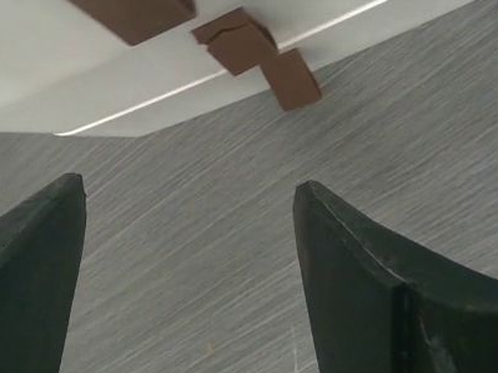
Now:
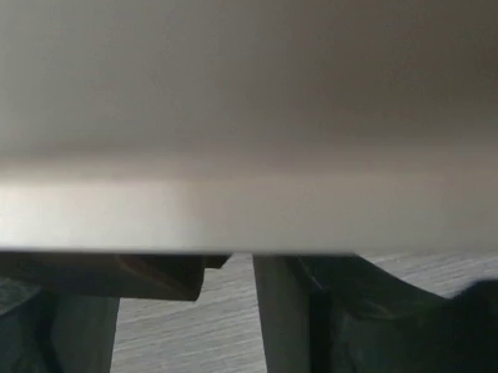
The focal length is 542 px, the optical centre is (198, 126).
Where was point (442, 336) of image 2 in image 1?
on the gripper
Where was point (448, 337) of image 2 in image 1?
on the gripper
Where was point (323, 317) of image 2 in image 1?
on the gripper
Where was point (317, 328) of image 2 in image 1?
on the gripper
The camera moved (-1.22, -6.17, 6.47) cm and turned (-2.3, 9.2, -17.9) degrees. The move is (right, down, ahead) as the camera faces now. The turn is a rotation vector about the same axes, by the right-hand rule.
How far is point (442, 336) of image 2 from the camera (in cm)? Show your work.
Match in image 1: it moves with the camera, so can't triangulate
Depth by eye ≈ 4.2 cm
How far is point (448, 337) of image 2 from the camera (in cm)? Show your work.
Match in image 1: it moves with the camera, so can't triangulate
Depth by eye ≈ 4.1 cm
